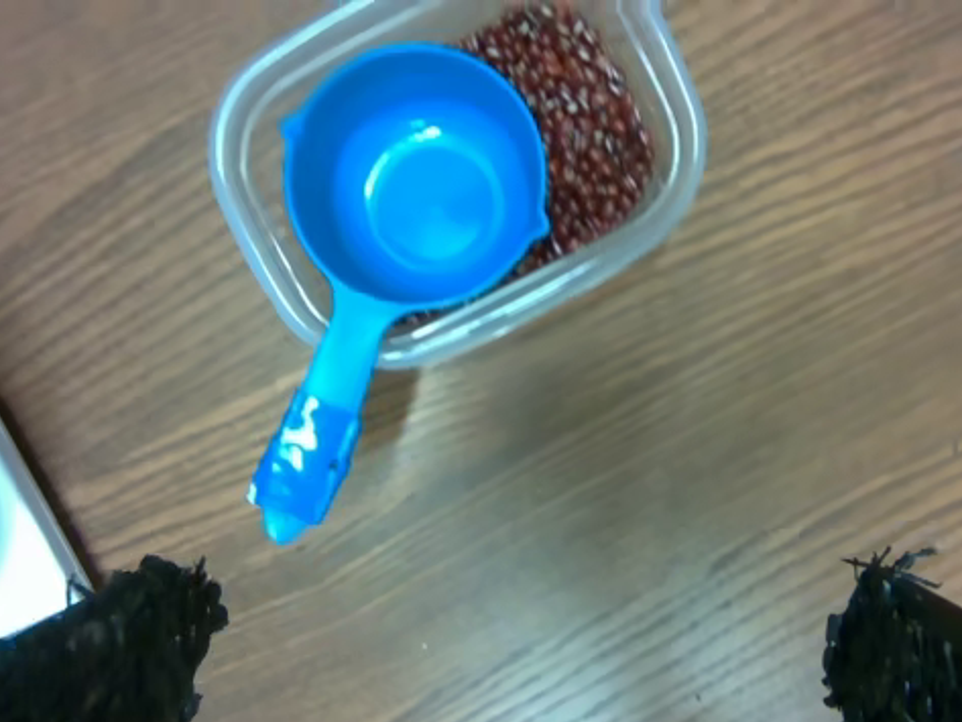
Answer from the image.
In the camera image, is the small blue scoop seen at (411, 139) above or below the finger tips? In the camera image, the small blue scoop seen at (411, 139) is above the finger tips.
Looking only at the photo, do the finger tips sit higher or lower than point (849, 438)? The finger tips are lower in the photo.
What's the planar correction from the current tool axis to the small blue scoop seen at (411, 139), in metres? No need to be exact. It's 0.05 metres to the left and 0.04 metres up in the gripper's frame.
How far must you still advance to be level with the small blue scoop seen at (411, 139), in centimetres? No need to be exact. Still 20 centimetres.
